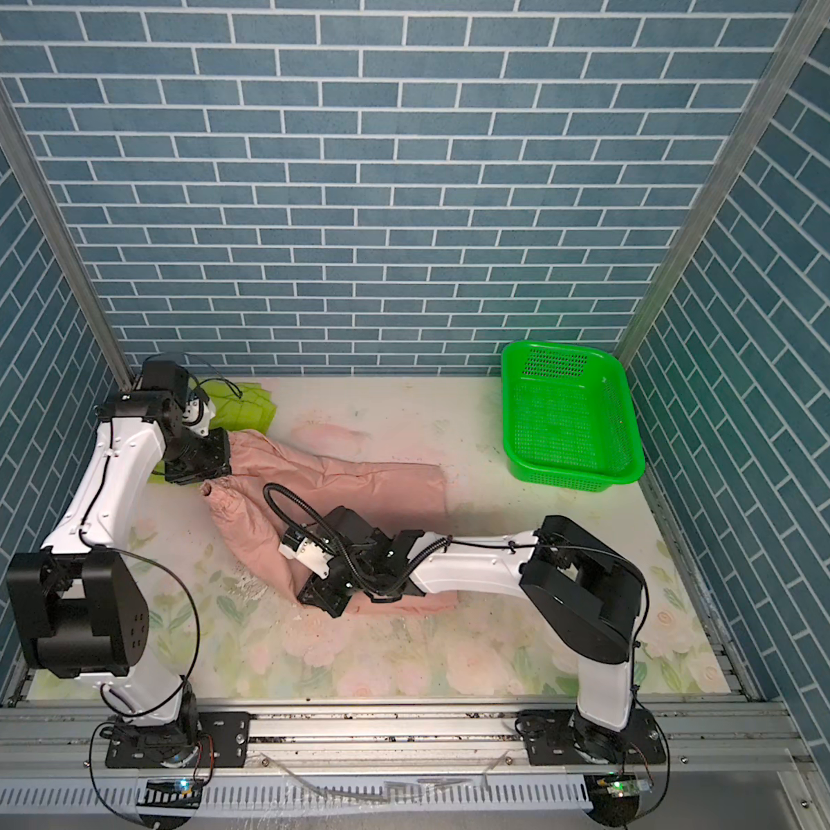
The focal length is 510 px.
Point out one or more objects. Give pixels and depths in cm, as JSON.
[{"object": "green plastic basket", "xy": [570, 412], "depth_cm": 118.2}]
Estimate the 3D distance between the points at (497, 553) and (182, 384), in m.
0.474
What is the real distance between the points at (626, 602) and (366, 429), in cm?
72.1
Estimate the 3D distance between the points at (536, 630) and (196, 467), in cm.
62.2
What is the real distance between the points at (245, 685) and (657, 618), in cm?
69.9
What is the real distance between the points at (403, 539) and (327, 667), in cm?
29.2
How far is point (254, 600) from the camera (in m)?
0.895
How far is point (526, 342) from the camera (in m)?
1.198
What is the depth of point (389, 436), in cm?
114.0
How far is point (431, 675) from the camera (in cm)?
81.6
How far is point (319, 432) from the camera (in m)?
1.161
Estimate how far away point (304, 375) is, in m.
1.303
